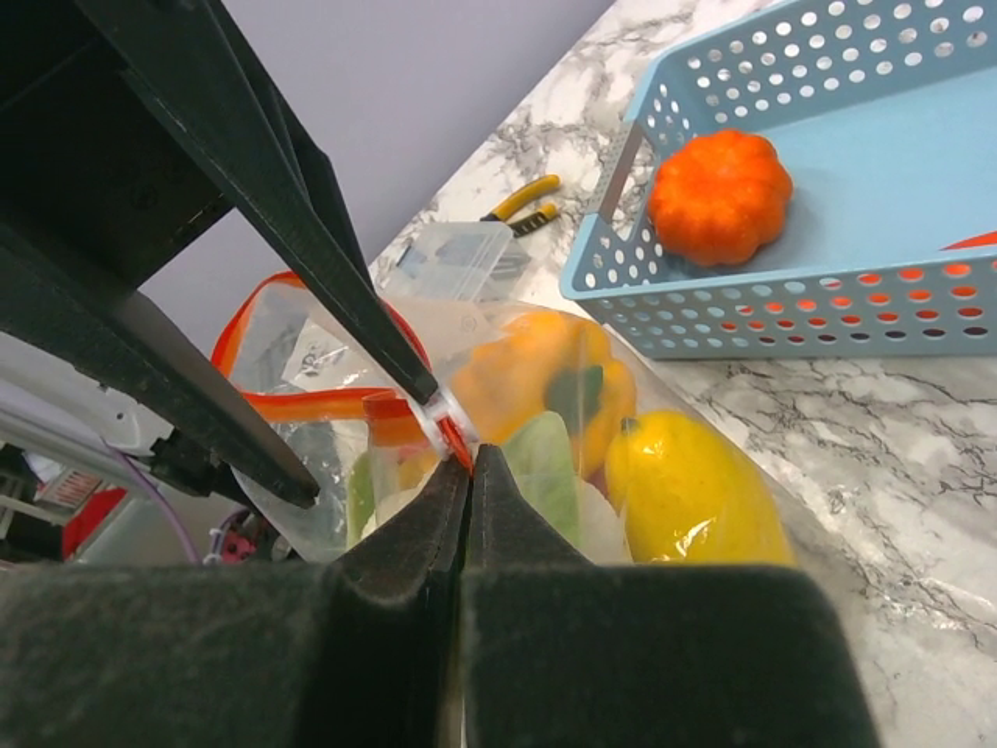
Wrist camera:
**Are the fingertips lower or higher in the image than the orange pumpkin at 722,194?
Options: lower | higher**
lower

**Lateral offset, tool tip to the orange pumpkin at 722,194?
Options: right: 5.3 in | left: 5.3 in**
right: 5.3 in

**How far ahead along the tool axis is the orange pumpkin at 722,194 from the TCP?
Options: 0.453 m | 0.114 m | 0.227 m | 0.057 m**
0.227 m

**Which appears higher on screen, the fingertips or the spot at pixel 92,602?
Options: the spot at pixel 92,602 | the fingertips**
the fingertips

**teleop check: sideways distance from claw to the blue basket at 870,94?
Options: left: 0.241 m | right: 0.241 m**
right: 0.241 m

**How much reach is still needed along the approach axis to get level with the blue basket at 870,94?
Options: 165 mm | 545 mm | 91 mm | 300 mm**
300 mm

